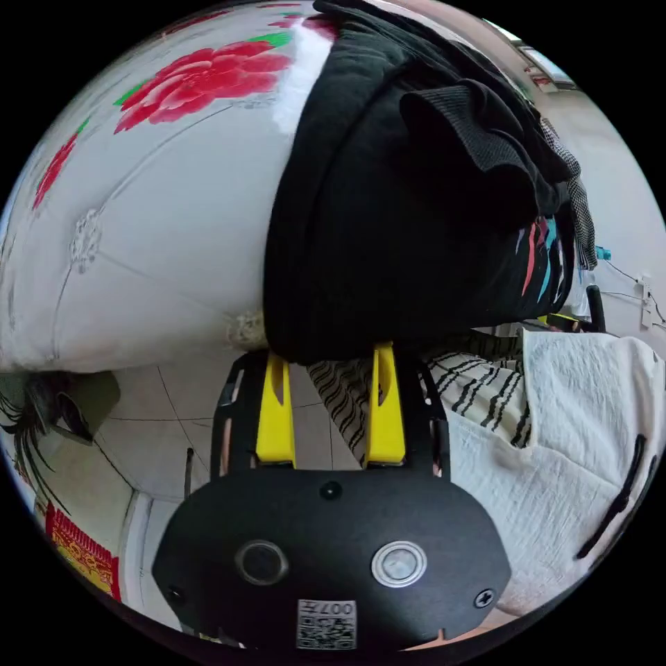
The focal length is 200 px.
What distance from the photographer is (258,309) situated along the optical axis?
0.082m

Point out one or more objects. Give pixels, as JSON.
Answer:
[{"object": "white bed cover", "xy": [173, 229]}, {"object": "black hoodie", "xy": [388, 229]}, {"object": "striped garment", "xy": [479, 395]}]

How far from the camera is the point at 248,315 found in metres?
0.081
